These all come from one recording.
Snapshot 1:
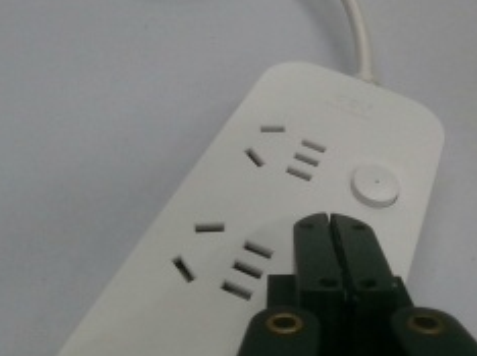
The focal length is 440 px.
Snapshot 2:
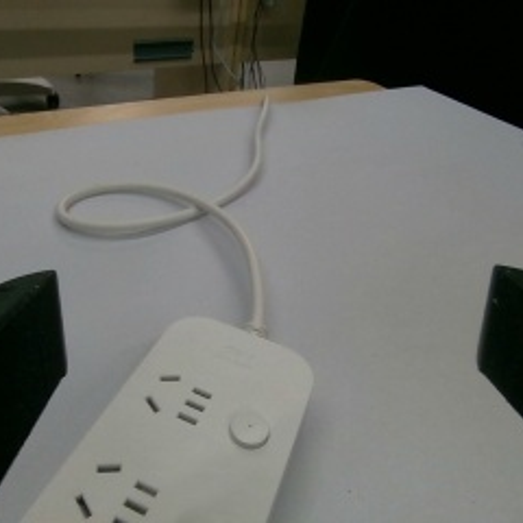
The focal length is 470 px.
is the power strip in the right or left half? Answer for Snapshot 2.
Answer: Left.
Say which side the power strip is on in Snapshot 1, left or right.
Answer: Right.
